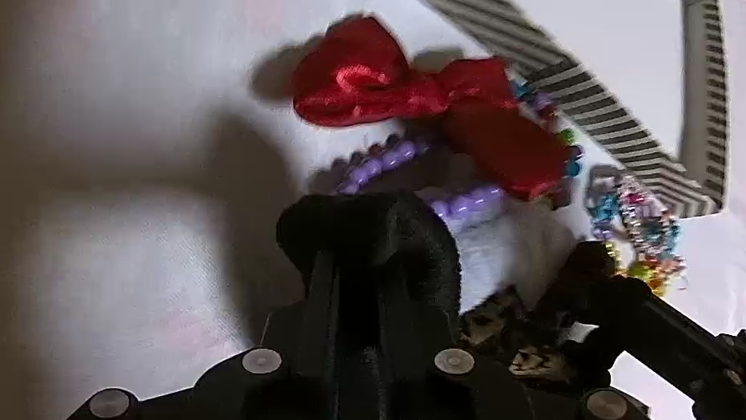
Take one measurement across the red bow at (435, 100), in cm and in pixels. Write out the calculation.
Physical size ~ 10.8 cm
Endpoints: (306, 54), (568, 149)
Size in pixels = sqrt((568 - 306)**2 + (149 - 54)**2) = 279 px
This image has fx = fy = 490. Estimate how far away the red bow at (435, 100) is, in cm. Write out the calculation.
Depth = focal length * physical size / size in pixels = 490 * 10.8 / 279 = 19.0 cm
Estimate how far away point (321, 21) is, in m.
0.20
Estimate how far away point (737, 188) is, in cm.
37.2
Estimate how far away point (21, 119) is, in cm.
14.1
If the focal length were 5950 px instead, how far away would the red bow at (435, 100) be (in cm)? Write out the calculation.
Depth = focal length * physical size / size in pixels = 5950 * 10.8 / 279 = 230.3 cm
